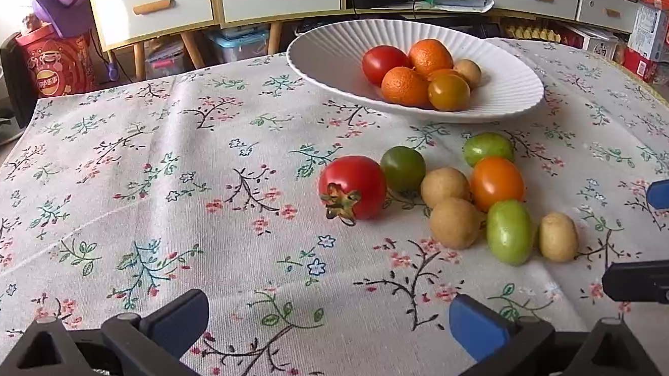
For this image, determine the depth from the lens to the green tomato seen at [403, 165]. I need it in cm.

21.1 cm

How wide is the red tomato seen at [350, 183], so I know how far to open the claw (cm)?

3.7 cm

